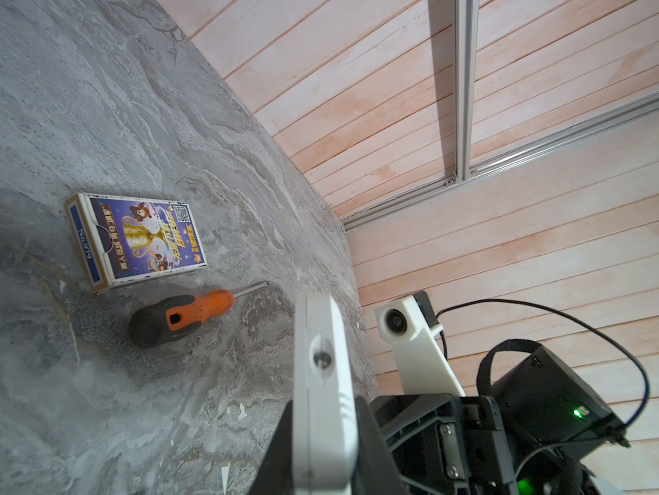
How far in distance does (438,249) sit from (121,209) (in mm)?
782

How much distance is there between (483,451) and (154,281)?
266 millimetres

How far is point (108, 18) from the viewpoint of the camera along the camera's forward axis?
0.264 metres

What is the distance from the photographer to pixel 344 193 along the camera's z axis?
2.699ft

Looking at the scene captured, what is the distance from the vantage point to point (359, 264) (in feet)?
2.947

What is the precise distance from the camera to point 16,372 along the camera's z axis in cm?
13.5

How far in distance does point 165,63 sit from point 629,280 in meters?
0.967

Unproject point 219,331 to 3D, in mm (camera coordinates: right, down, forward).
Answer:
(-109, 78, 270)

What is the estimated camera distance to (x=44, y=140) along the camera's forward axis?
182 millimetres

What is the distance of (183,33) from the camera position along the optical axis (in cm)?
37.7

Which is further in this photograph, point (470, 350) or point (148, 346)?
point (470, 350)

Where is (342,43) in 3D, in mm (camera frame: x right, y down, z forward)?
(21, -319, 475)

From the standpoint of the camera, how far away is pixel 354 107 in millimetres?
583

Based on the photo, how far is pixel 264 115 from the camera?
1.809 ft

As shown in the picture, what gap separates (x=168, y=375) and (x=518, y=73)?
764 millimetres

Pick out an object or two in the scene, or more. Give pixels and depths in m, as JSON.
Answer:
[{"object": "orange-handled screwdriver", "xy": [181, 317], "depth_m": 0.200}, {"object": "card box", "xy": [137, 239], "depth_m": 0.200}]

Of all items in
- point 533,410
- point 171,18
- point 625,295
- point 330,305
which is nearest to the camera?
point 330,305

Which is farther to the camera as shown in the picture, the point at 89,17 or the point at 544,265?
the point at 544,265
